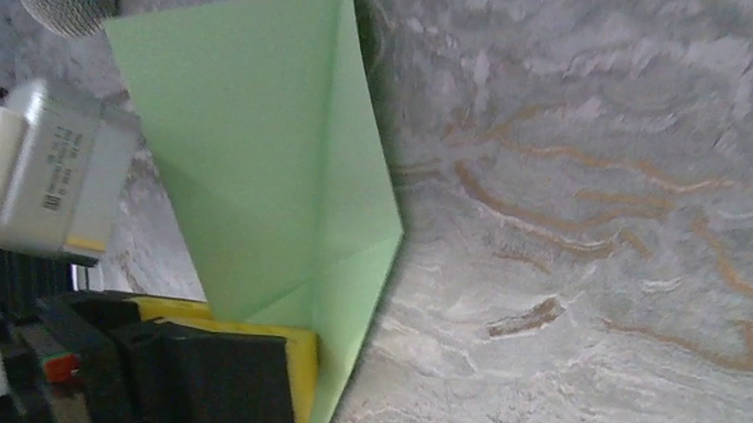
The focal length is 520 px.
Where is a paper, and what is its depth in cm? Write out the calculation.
Position in the image: (248, 90)
Opposite edges: (188, 247), (394, 202)
Size in pixels = √((394 - 188)² + (247 - 202)²) = 211 px
Actual size ≈ 6.9 cm
Distance from the camera = focal length × actual size / size in pixels = 520 × 6.9 / 211 = 17.0 cm
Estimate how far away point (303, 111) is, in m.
0.177
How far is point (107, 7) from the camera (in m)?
0.333
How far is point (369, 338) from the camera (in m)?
0.185
